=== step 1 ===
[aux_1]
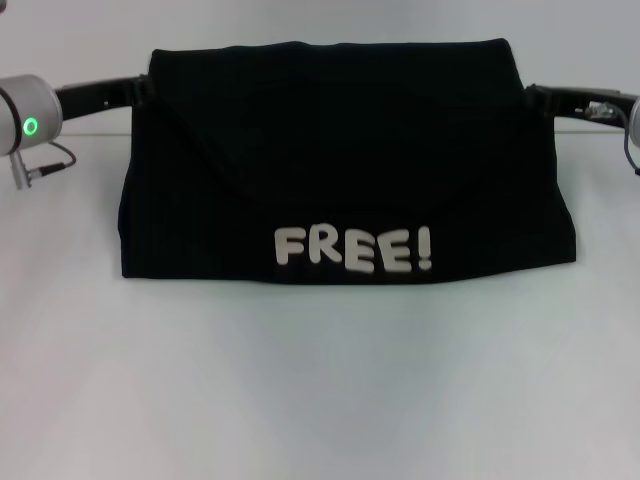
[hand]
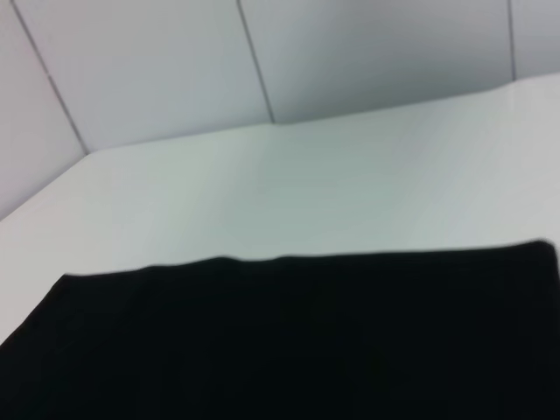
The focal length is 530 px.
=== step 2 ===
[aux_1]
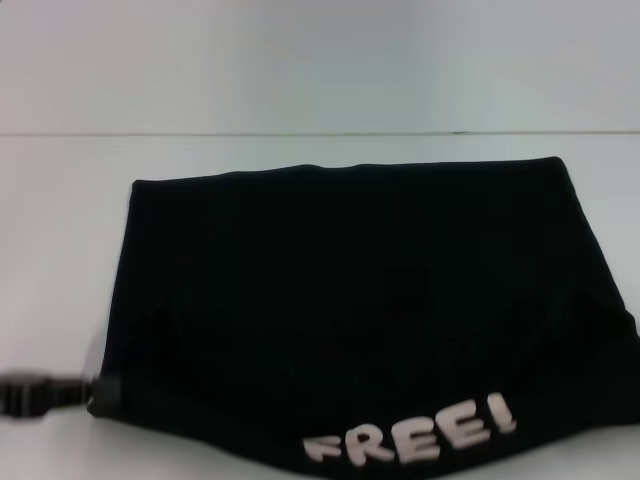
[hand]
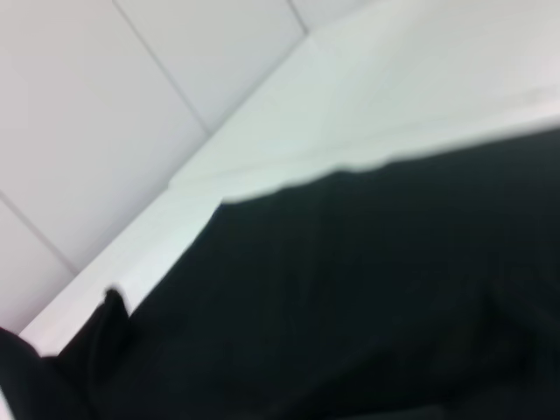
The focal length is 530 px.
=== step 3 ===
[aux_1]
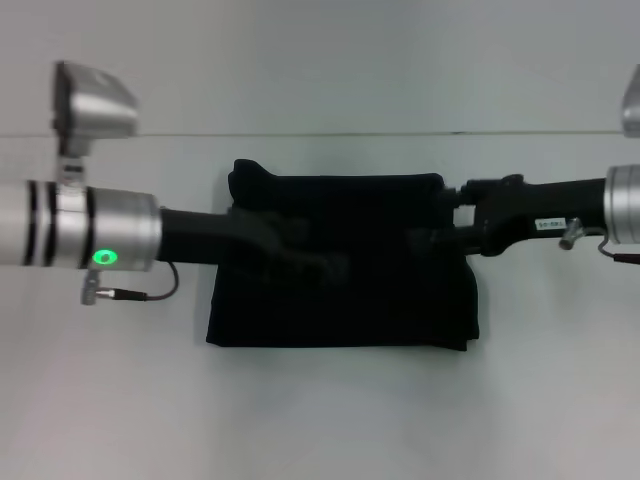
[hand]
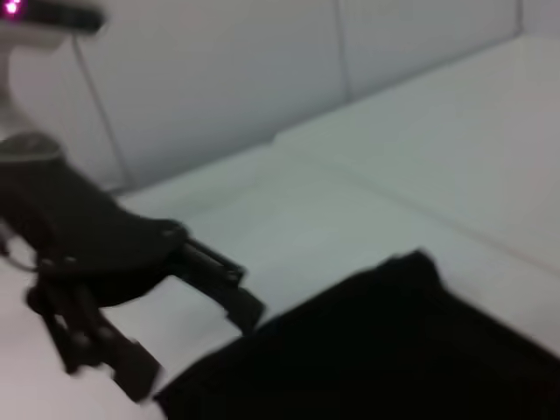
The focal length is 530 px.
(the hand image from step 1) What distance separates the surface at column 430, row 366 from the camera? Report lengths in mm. 378
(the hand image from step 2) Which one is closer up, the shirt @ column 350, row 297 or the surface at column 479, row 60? shirt @ column 350, row 297
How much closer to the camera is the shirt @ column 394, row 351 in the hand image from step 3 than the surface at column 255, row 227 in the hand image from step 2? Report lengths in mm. 240
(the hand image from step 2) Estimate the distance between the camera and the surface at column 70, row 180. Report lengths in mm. 988
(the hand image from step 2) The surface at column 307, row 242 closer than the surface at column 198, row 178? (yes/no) yes
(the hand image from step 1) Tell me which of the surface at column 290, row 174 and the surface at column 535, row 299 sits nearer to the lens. surface at column 535, row 299
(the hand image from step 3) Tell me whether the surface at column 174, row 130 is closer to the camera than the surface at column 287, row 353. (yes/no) no
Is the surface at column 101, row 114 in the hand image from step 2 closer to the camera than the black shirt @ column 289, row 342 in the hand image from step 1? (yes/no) no
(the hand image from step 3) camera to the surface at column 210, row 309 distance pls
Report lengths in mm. 484
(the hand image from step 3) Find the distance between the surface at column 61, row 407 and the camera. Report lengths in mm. 411
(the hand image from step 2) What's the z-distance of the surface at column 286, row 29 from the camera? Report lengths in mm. 1319
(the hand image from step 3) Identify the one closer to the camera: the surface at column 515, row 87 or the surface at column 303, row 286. surface at column 303, row 286
